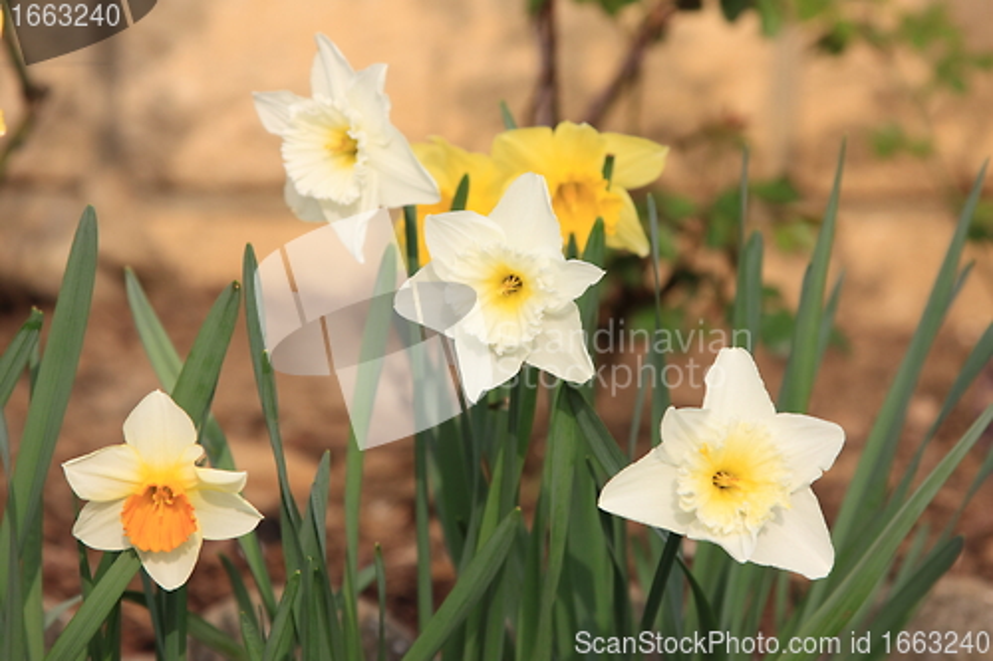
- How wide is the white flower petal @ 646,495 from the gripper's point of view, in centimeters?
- about 3.2cm
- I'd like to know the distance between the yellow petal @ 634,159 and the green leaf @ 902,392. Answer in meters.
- about 0.190m
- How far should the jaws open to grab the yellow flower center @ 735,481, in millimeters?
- about 40mm
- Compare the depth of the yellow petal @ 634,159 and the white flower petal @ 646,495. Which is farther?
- the yellow petal
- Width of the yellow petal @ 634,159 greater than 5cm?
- no
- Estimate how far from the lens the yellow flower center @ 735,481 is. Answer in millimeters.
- about 505mm
